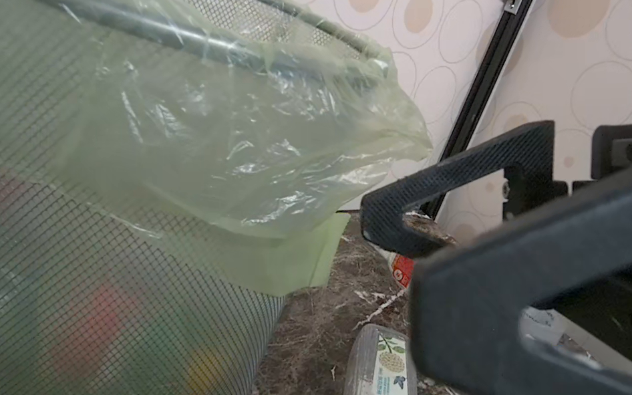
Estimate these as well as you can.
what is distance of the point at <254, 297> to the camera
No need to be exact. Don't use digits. twenty-eight centimetres
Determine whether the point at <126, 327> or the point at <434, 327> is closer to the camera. the point at <434, 327>
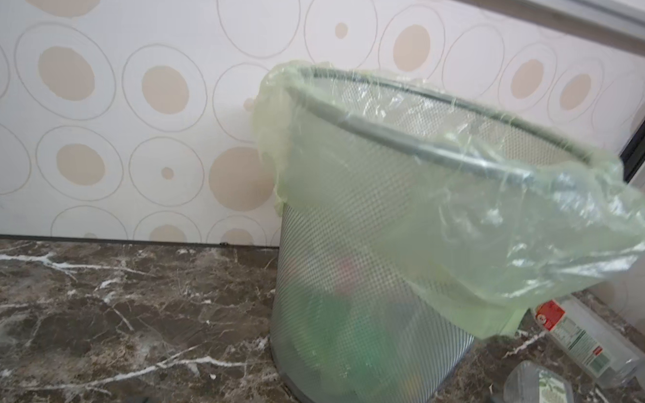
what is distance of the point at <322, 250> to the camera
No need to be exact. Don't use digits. twenty-five centimetres
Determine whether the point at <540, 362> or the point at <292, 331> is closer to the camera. the point at <292, 331>
